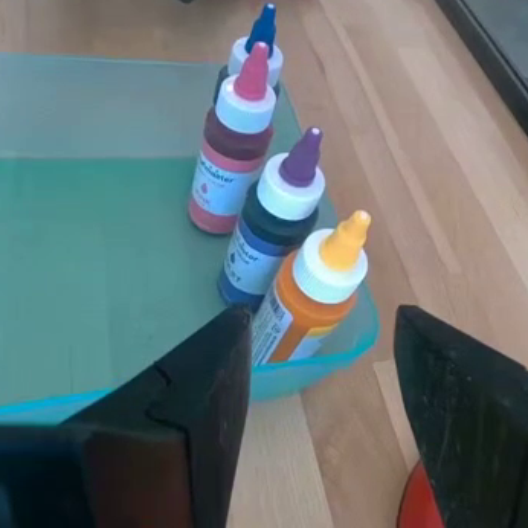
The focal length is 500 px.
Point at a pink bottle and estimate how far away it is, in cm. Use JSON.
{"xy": [240, 115], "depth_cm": 23.4}
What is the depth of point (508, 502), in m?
0.064
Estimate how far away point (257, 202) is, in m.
0.224
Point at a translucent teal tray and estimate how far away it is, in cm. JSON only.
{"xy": [3, 261], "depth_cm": 25.7}
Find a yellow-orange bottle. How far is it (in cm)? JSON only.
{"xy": [312, 296], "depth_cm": 19.8}
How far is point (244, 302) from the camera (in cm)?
26.6
